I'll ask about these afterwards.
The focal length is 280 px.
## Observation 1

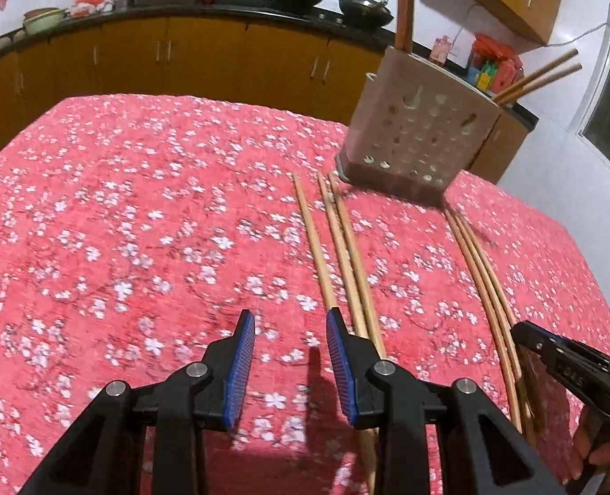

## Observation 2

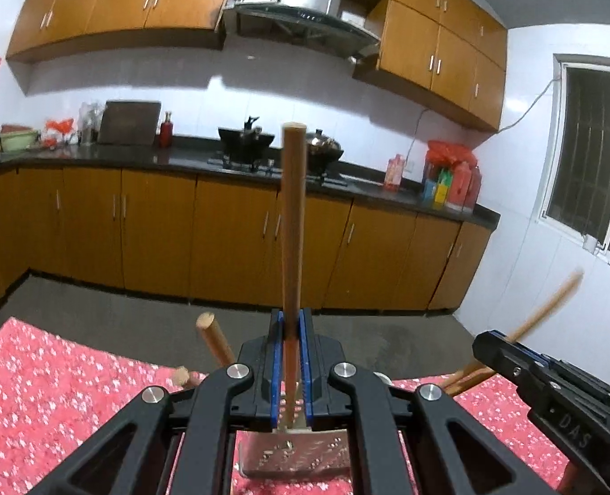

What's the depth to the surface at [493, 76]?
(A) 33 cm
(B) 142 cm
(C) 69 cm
(B) 142 cm

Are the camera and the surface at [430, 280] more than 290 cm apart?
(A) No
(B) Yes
(A) No

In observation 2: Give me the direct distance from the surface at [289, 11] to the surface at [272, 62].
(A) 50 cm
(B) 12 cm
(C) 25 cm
(A) 50 cm

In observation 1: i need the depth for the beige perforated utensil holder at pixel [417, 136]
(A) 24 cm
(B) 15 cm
(A) 24 cm

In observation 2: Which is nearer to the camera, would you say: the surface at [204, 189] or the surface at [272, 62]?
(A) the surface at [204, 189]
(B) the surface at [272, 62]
(A) the surface at [204, 189]

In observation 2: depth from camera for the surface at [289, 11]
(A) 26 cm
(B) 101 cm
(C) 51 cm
(B) 101 cm

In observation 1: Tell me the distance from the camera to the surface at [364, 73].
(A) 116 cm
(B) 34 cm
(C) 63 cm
(A) 116 cm

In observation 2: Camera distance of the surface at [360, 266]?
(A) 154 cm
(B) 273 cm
(A) 154 cm

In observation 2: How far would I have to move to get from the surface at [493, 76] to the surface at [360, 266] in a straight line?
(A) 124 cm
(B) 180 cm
(B) 180 cm

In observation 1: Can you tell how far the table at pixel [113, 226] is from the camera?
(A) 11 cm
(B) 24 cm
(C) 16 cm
(C) 16 cm

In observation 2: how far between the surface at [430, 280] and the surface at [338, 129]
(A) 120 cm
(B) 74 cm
(A) 120 cm

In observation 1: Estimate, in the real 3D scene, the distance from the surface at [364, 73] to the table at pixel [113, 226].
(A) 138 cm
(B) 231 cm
(A) 138 cm

